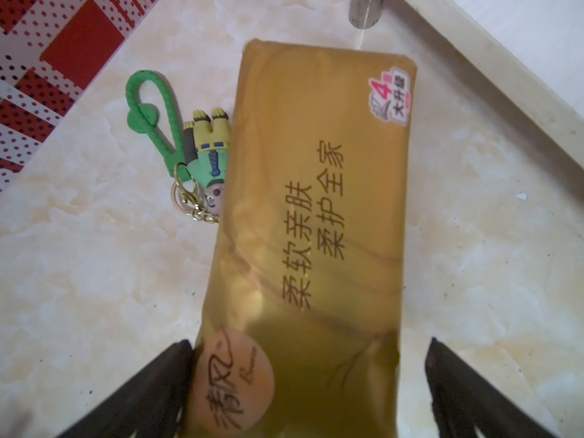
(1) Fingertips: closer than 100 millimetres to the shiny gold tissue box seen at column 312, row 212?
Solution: Yes.
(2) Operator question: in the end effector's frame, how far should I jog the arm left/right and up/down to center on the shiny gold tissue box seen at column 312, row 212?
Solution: Right: 3 millimetres, up: 49 millimetres.
